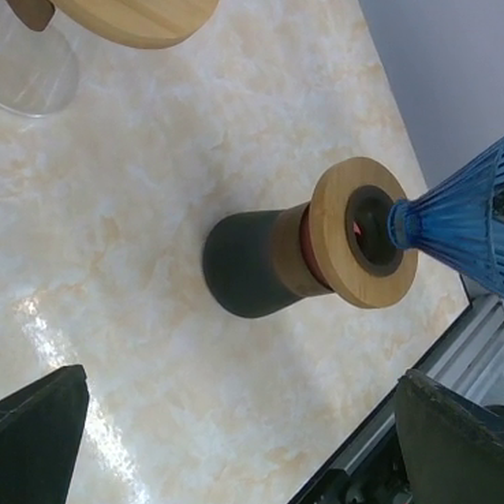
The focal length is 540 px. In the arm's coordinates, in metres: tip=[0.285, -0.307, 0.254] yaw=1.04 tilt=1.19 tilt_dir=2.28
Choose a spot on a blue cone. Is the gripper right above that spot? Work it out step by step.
Blue cone: at (450, 224)
Spot straight below the gripper: (3, 403)
Error right in the picture ≈ 0.156 m
Error up in the picture ≈ 0.089 m
Picture right, in the arm's axes = (cos(yaw), sin(yaw)) = (cos(1.04), sin(1.04)) = (0.506, 0.862)
Picture up, in the arm's axes = (-sin(yaw), cos(yaw)) = (-0.862, 0.506)
Move = error right × picture right + error up × picture up = 0.156 × (0.506, 0.862) + 0.089 × (-0.862, 0.506) = (0.002, 0.180) m
Goal = tip + move = (0.285, -0.307) + (0.002, 0.180) = (0.287, -0.127) m
Distance to move = √(0.002² + 0.180²) = 0.180 m
Lined up (within 0.02 m)? 0.180 ≥ 0.02, so no
